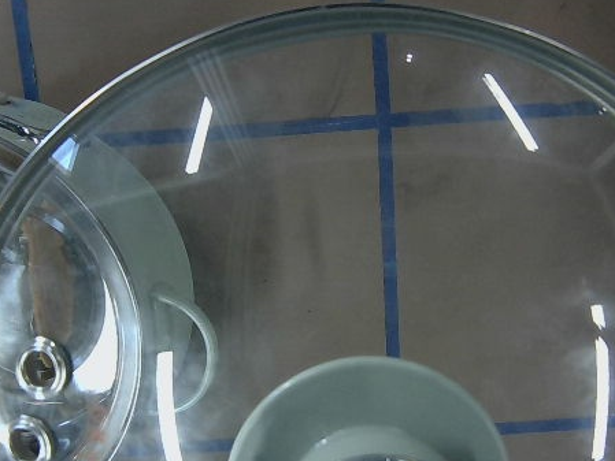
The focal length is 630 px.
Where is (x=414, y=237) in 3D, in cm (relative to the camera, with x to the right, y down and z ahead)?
(7.7, 0.5, 45.4)

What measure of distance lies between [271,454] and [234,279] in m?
0.284

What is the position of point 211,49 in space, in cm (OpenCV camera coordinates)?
(-2.5, -4.7, 17.0)

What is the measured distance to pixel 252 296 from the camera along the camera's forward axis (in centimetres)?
43.1

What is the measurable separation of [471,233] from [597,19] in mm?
165

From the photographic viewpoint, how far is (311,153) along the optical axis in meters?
0.440

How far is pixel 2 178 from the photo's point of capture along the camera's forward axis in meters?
0.384

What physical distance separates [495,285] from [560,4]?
0.644 feet

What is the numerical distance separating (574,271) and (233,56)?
0.305m

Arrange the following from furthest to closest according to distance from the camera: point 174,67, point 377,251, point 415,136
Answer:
1. point 377,251
2. point 415,136
3. point 174,67

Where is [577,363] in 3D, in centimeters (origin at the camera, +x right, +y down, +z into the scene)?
(17.9, 8.8, 41.2)

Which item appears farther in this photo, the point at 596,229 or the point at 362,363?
the point at 596,229

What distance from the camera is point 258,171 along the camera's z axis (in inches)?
16.79

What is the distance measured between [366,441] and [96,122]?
10.8 centimetres

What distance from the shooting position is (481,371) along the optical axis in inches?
18.26

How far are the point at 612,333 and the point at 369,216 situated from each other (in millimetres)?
179

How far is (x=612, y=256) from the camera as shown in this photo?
39.1 cm

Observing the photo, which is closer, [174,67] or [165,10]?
[174,67]

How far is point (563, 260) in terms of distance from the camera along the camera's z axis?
403 millimetres

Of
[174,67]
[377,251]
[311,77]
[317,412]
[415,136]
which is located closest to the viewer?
[317,412]

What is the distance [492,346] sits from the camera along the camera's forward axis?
1.504 ft

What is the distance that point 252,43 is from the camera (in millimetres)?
169

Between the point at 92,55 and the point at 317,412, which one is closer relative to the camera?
the point at 317,412
